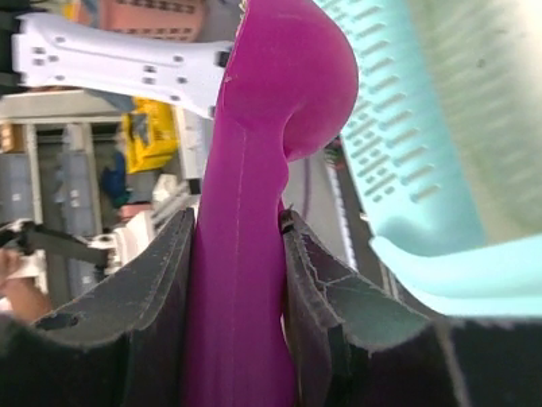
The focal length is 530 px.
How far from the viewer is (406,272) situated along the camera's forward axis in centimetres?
33.5

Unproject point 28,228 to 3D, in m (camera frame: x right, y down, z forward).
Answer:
(-0.495, 0.051, 1.058)

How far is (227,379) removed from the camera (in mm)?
105

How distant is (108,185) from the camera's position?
355.6cm

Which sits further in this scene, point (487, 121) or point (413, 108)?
point (487, 121)

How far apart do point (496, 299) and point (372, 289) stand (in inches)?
8.73

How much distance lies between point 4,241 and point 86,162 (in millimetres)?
2727

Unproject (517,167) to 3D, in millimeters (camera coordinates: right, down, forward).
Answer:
(174, -26, 379)

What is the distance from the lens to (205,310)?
11.2cm

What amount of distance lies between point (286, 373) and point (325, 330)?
0.139ft

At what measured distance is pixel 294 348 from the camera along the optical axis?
10.3 centimetres

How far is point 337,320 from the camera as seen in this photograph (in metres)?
0.077

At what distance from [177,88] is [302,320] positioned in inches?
14.99

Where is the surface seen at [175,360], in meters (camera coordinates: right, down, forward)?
(-0.017, 0.028, 0.097)

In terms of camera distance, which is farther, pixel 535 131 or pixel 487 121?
pixel 487 121

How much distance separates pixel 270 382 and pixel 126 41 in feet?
1.292

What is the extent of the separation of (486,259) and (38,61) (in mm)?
388

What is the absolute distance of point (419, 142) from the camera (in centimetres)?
33.5

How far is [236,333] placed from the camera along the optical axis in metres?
0.109

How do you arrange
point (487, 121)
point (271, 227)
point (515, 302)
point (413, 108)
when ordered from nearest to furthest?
point (271, 227), point (515, 302), point (413, 108), point (487, 121)

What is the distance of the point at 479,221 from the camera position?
1.022ft

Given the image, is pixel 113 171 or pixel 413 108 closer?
pixel 413 108

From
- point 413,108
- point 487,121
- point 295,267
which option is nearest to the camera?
point 295,267
